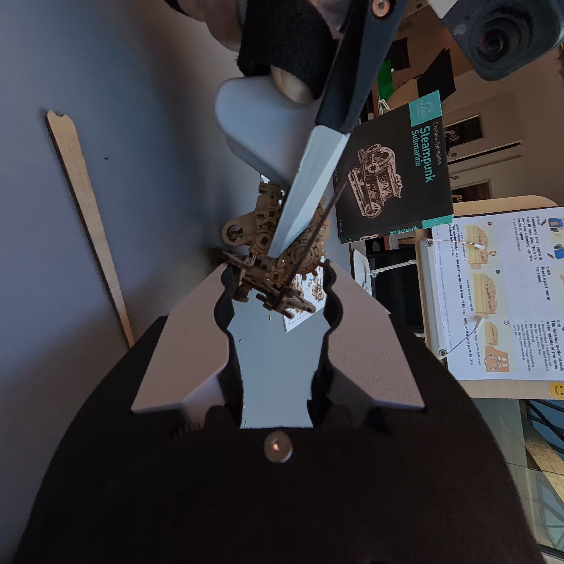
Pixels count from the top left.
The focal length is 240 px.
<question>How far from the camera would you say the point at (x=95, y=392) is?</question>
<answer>65 millimetres or so.</answer>
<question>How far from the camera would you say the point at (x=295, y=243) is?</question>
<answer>134 millimetres or so.</answer>
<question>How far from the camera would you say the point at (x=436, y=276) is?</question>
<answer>419 millimetres or so.</answer>
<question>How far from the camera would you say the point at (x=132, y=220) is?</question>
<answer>119 millimetres or so.</answer>
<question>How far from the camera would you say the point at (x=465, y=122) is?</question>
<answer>3938 millimetres or so.</answer>
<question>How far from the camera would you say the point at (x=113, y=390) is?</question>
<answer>65 millimetres or so.</answer>
